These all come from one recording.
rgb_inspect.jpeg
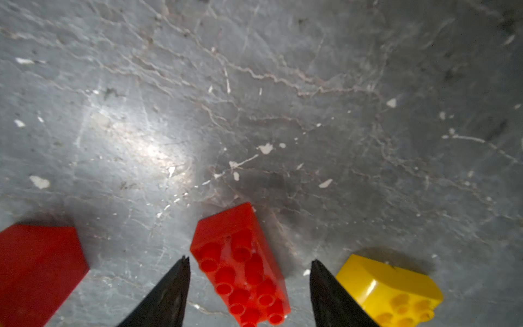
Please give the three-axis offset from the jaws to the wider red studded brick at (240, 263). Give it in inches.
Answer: 0.2 inches to the left, 0.3 inches up, 0.1 inches back.
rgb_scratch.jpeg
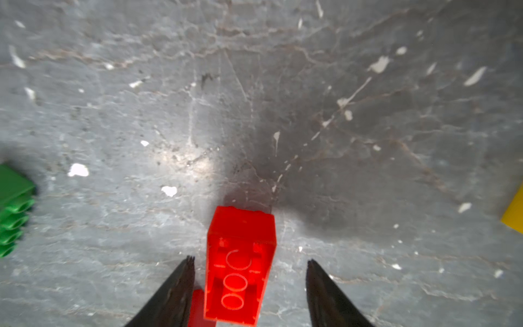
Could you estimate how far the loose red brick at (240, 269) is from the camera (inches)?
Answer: 3.5 inches.
